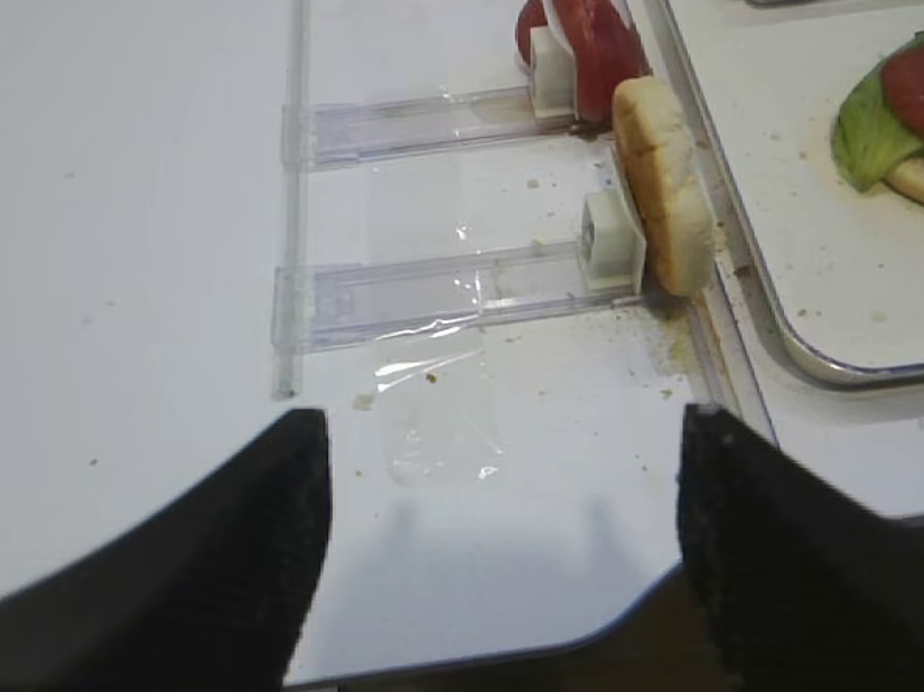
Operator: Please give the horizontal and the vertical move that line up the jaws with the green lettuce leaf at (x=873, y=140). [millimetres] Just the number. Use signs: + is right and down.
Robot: 167, -4
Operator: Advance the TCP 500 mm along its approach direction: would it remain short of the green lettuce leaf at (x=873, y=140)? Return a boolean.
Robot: false
